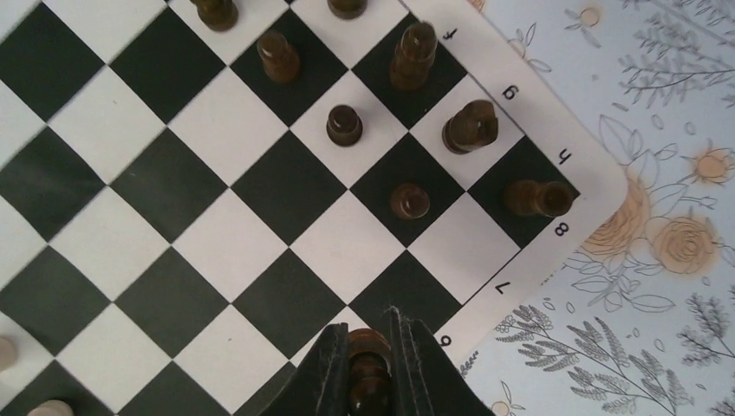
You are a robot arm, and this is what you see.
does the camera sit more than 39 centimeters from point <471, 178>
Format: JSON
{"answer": false}

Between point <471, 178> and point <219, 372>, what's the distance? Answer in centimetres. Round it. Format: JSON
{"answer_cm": 14}

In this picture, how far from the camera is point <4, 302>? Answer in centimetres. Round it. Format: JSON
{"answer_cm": 16}

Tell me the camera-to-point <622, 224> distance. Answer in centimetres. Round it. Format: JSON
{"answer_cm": 17}

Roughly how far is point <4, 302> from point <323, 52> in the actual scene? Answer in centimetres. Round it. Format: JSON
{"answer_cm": 18}

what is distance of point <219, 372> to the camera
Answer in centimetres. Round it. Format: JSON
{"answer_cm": 17}

